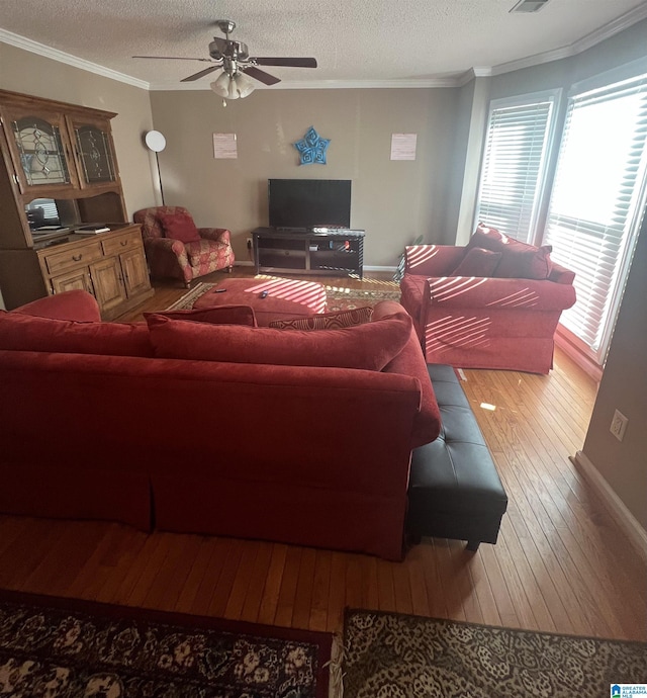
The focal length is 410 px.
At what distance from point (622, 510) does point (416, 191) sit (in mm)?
4710

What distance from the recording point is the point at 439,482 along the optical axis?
1480 millimetres

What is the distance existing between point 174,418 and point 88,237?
3.16m

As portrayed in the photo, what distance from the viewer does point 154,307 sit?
445cm

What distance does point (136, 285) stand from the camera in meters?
4.54

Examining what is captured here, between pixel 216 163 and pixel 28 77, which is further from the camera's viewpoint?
pixel 216 163

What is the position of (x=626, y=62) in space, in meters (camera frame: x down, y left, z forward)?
(-2.02, -2.13, 2.86)

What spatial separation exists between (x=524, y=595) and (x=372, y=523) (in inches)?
23.9

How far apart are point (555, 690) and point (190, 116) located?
21.2 ft

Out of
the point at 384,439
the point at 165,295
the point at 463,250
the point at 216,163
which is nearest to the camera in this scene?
the point at 384,439

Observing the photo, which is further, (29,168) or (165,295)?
(165,295)

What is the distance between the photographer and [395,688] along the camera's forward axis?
4.00 feet

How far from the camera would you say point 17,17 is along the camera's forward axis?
295 centimetres

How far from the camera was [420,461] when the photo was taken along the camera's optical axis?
61.6 inches

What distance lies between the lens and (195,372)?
137cm

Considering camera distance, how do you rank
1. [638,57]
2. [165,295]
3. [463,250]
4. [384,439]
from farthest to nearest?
[165,295], [463,250], [638,57], [384,439]

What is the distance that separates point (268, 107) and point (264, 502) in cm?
536

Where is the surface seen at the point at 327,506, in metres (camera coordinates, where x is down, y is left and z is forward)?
(0.59, -0.01, 1.54)

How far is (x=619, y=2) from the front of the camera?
8.68 ft

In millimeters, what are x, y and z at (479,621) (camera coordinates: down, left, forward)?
(939, -538, 1402)

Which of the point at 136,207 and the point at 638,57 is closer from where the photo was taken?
the point at 638,57

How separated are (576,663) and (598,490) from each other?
2.94ft

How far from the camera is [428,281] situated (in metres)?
2.94
